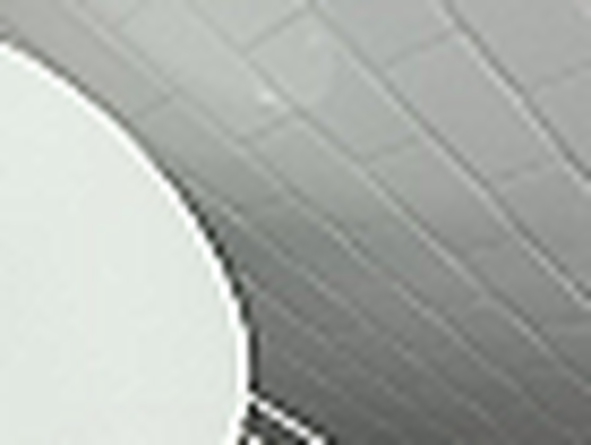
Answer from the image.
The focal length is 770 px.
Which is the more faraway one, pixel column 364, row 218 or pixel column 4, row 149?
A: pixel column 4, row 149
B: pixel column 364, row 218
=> B: pixel column 364, row 218
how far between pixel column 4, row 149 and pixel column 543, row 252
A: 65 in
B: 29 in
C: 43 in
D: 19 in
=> D: 19 in
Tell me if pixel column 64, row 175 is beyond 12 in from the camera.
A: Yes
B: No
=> A: Yes
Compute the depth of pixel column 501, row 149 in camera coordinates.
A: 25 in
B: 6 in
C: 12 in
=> A: 25 in
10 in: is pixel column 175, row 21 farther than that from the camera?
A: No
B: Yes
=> B: Yes
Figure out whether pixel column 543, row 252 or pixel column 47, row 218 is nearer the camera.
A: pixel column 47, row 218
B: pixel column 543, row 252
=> A: pixel column 47, row 218
